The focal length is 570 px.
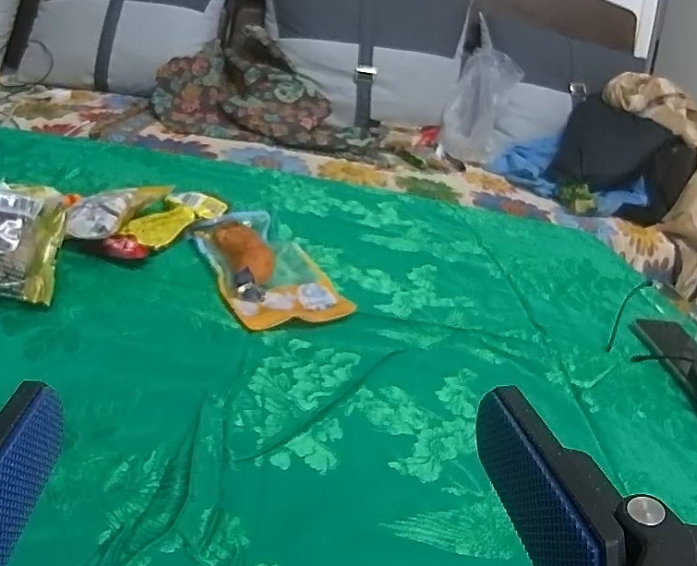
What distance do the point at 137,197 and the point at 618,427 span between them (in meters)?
0.441

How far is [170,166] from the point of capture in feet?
2.207

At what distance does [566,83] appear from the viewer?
4.798ft

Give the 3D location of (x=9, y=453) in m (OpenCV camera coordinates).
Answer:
(-0.056, 0.030, 0.081)

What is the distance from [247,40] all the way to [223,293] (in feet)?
3.858

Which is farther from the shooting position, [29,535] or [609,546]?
[29,535]

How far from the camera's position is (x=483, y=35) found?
1.486 metres

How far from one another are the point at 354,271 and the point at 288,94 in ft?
2.987

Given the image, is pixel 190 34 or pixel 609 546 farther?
pixel 190 34

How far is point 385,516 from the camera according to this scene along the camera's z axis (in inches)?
10.62

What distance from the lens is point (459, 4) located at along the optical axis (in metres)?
1.459

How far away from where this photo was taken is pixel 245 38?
4.553 feet

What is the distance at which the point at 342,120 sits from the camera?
1409 millimetres

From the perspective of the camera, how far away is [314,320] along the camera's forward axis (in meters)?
0.419

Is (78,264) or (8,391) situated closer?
(8,391)

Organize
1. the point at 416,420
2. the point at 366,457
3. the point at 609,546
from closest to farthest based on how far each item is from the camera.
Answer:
the point at 609,546 < the point at 366,457 < the point at 416,420

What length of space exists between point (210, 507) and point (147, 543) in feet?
0.122

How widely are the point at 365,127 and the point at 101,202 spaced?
3.012 ft

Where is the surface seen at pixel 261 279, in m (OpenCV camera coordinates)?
(-0.068, -0.003, 0.447)

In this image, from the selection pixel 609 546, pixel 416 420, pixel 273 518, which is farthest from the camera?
pixel 416 420

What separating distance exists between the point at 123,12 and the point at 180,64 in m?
0.250

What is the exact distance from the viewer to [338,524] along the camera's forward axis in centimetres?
25.9

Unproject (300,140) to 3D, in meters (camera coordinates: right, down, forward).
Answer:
(-0.096, -0.292, 1.146)
